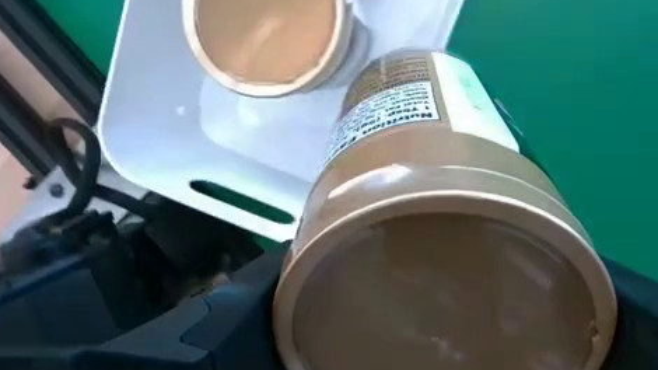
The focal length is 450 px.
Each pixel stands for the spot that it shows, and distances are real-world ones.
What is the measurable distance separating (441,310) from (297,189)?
0.684 ft

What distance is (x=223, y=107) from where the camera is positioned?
0.941 feet

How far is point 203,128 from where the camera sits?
11.47 inches

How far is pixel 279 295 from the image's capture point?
0.260 feet

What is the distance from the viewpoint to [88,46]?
29.9 centimetres

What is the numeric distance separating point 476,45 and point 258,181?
154 millimetres

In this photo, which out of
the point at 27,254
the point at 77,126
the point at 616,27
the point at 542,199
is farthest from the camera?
the point at 77,126

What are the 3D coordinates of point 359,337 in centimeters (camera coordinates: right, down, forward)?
(0.6, 2.9, 8.5)

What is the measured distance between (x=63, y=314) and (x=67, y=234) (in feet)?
0.12

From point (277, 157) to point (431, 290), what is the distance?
8.60 inches

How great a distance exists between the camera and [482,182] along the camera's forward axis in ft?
0.23

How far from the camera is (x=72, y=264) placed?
0.570ft

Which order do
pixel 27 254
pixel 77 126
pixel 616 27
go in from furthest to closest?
pixel 77 126 > pixel 616 27 > pixel 27 254

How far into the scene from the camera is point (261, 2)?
160 millimetres

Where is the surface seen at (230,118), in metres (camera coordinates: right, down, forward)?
(-0.060, -0.041, 0.288)

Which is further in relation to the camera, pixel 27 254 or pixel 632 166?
pixel 632 166

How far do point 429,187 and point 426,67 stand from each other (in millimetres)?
62

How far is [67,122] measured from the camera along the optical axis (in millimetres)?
300

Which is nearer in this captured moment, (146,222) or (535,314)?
(535,314)

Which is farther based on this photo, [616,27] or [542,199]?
[616,27]

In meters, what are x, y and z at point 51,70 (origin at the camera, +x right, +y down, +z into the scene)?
(-0.166, -0.069, 0.288)

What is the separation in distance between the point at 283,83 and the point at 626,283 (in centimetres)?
12.5

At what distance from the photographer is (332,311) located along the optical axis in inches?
3.28
